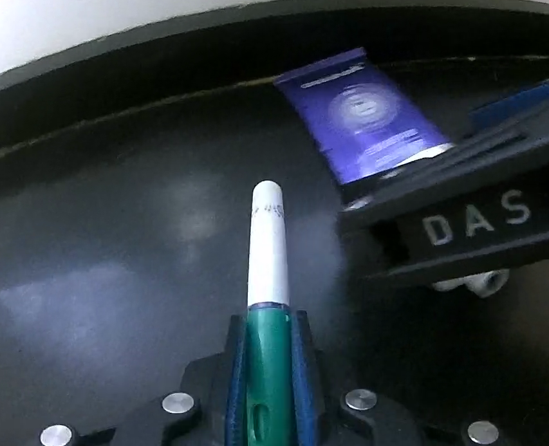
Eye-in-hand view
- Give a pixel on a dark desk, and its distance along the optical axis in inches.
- <5, 314>, 5.3 inches
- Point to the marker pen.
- <266, 307>
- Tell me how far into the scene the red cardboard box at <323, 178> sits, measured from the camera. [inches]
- I don't see the red cardboard box anywhere in the frame.
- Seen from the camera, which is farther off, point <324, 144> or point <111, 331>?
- Point <324, 144> is the farther one.
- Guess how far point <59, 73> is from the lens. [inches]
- The camera is 6.7 inches from point <59, 73>.
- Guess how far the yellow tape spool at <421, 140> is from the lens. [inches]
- I don't see the yellow tape spool anywhere in the frame.
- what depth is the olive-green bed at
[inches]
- I'd need a view that shows the olive-green bed, and this one doesn't.
